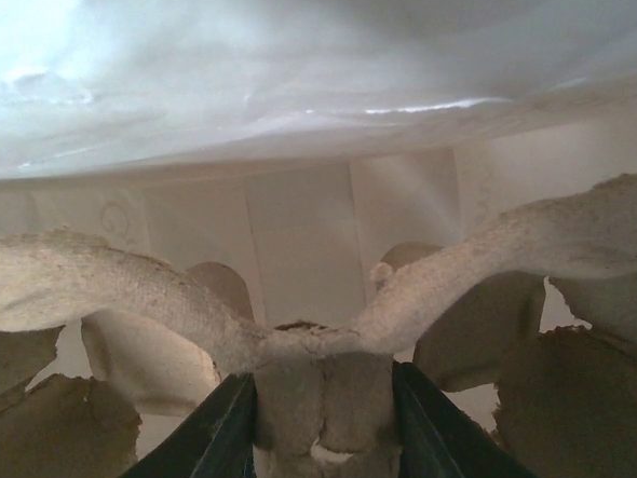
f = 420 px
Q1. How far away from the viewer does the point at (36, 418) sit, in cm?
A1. 10.9 cm

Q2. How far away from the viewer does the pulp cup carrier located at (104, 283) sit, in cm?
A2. 6.7 cm

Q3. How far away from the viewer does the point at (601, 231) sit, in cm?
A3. 7.1 cm

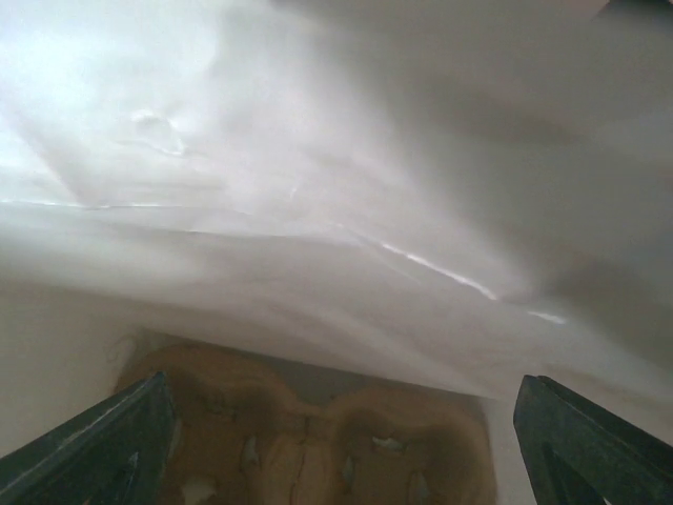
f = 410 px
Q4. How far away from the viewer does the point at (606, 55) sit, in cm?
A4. 30.8 cm

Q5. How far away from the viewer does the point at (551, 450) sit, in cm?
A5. 8.0 cm

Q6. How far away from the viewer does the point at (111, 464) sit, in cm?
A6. 7.3 cm

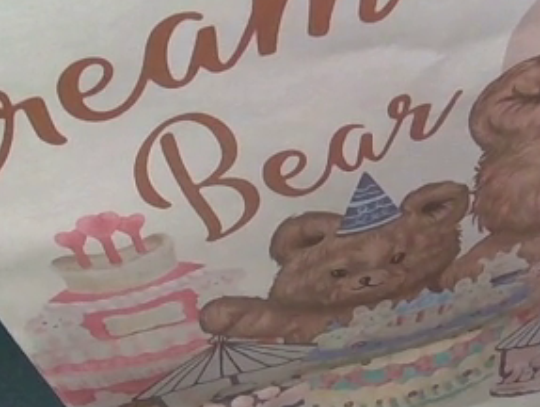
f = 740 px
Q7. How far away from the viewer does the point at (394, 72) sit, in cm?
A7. 12.0 cm

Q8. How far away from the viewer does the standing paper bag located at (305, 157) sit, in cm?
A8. 13.0 cm

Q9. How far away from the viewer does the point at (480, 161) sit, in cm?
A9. 14.3 cm

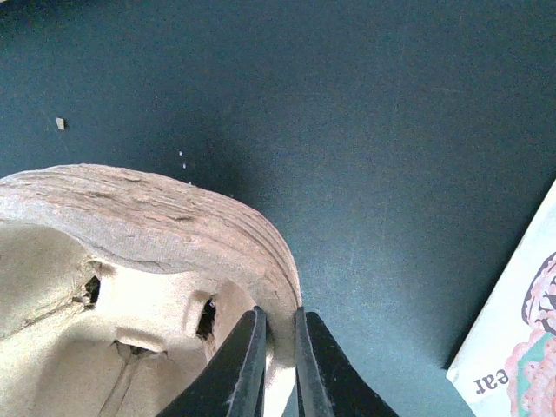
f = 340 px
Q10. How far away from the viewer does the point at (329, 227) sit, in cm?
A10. 16.1 cm

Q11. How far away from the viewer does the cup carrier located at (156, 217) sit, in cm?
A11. 8.5 cm

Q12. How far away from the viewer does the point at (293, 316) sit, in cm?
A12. 9.3 cm

